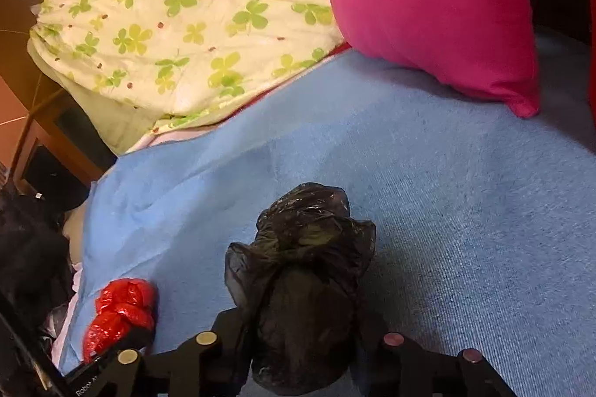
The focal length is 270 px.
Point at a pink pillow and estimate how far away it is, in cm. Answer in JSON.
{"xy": [470, 25], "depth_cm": 12.4}
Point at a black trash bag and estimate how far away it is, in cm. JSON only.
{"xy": [292, 282], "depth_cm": 9.3}
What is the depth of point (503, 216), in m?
0.111
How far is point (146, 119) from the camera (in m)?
0.733
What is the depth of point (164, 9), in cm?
51.3
